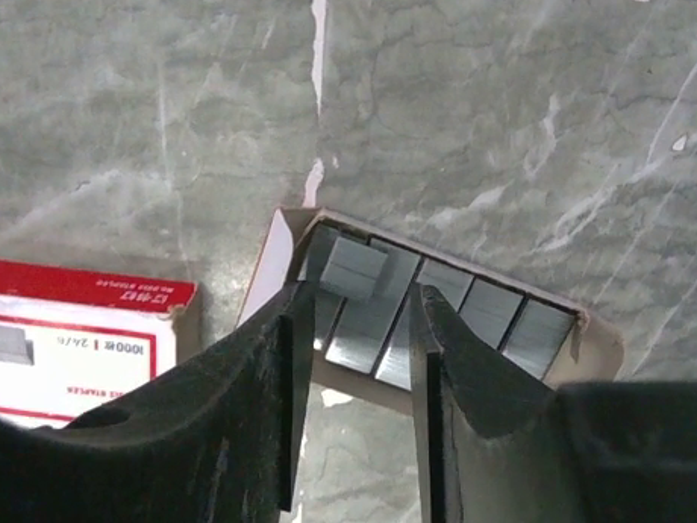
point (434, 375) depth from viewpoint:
9.4 cm
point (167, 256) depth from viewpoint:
16.6 cm
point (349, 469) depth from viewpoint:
18.6 cm
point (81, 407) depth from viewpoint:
16.5 cm
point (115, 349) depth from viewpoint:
15.8 cm
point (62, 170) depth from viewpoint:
16.0 cm
